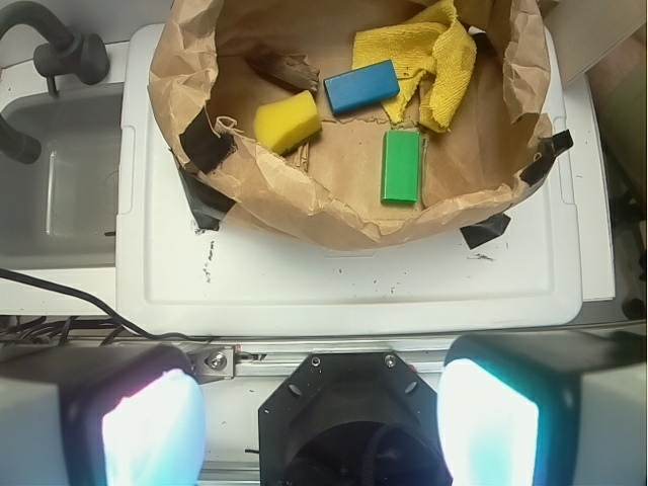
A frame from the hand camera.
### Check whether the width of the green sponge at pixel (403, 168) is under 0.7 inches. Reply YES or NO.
NO

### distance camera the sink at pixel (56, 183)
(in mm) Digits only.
312

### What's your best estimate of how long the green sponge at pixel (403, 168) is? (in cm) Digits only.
6.4

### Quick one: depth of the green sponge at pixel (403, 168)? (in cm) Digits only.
28.3

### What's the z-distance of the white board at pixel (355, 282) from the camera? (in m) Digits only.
0.287

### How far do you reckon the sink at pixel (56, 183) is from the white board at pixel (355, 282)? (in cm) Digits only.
30.4

